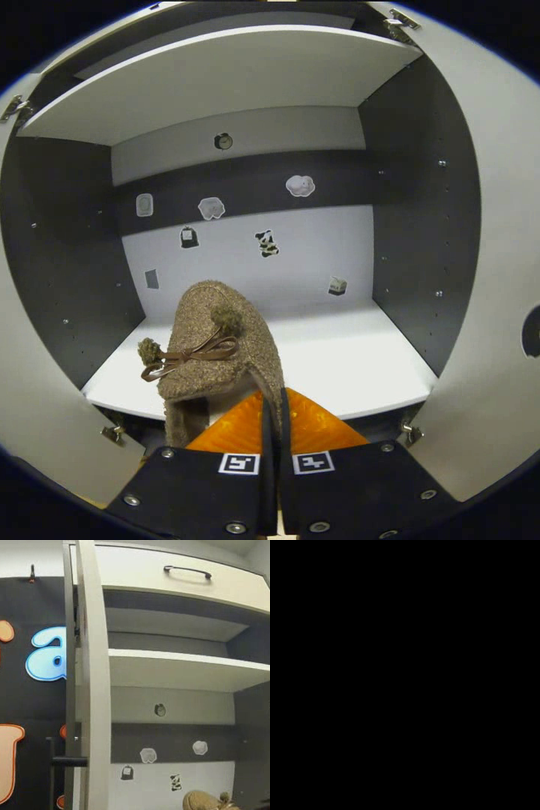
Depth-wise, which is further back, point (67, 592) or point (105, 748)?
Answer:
point (67, 592)
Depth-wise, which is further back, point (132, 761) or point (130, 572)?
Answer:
point (132, 761)
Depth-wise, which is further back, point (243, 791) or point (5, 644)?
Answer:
point (5, 644)
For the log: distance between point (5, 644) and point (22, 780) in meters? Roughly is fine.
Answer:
0.53 m
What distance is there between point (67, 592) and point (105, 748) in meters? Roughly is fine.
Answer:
0.43 m
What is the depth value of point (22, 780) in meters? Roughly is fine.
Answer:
0.70 m
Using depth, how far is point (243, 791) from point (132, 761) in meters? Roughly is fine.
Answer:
0.36 m
